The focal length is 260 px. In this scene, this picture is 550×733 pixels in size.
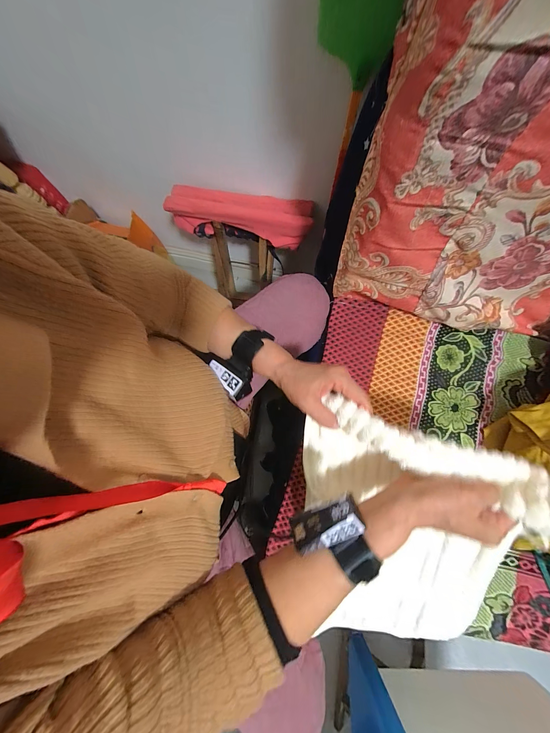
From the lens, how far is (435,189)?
10.98 inches

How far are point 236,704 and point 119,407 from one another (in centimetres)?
24.9

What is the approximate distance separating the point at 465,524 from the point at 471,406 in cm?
30.0

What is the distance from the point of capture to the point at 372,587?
15.93 inches

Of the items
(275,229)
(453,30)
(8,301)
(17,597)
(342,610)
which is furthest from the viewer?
(275,229)

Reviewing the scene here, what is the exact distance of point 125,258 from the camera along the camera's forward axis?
9.89 inches

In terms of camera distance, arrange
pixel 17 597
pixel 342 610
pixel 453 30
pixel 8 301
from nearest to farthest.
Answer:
pixel 17 597, pixel 8 301, pixel 453 30, pixel 342 610

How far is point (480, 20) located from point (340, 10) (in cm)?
22.4

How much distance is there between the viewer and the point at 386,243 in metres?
0.35

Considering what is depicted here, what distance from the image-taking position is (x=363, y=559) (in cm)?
24.1

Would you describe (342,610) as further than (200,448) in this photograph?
Yes

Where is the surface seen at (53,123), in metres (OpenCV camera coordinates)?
(-0.454, -0.499, 0.528)

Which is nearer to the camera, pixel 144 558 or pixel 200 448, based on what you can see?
pixel 144 558

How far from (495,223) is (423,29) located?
200mm

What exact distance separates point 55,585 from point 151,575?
0.07 meters

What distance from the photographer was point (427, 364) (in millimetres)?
482

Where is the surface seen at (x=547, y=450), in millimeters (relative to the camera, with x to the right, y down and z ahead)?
(389, 120, 367)

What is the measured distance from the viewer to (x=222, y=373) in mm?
352

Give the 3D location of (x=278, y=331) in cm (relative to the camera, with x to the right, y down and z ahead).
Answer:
(0.7, -6.4, 47.6)

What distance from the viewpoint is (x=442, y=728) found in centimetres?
42.3

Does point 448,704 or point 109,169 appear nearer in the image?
point 448,704

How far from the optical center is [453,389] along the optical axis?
47.0 cm

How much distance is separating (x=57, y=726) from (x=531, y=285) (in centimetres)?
65.1
